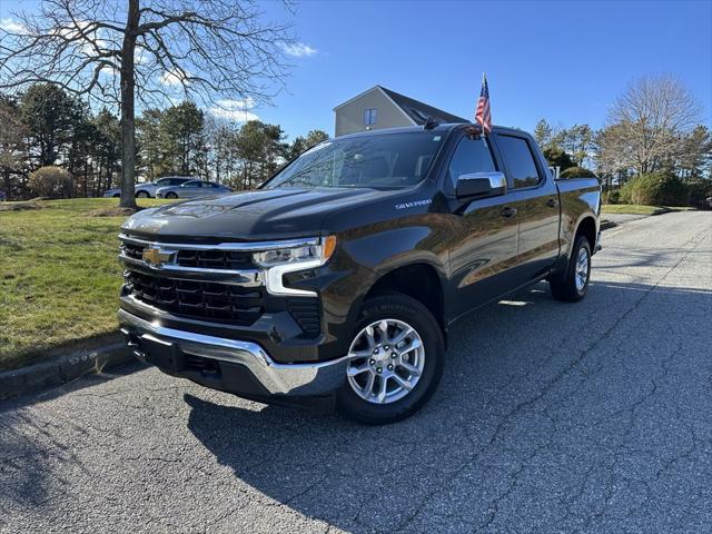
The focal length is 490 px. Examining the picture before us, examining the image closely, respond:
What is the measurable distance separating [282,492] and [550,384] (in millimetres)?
2208

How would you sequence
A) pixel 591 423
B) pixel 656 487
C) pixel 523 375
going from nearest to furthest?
pixel 656 487 < pixel 591 423 < pixel 523 375

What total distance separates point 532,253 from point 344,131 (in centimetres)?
3915

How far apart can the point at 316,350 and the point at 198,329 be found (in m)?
0.68

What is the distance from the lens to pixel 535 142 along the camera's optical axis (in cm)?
529

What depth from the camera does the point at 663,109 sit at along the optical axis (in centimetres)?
4806

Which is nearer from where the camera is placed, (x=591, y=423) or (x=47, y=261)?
(x=591, y=423)

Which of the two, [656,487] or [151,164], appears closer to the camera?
[656,487]

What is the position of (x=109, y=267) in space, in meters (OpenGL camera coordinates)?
(-3.33, -0.01, -6.63)

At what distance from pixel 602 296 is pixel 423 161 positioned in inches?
162

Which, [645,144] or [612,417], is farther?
[645,144]

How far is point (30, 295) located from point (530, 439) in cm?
516

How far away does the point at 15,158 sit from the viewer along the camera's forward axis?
33625mm

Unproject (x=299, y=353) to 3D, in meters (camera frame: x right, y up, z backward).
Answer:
(-0.29, -0.45, -2.57)

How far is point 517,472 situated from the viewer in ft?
8.57

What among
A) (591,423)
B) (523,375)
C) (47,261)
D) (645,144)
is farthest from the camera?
(645,144)

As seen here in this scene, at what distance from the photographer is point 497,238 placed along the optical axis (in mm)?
4051

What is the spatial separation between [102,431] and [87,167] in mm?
56378

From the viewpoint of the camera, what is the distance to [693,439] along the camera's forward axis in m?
2.88

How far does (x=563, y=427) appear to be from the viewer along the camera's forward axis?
306 cm

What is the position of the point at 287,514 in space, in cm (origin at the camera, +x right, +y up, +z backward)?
(-33, -118, -234)

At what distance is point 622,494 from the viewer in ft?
7.89

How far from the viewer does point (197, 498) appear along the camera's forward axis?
245cm
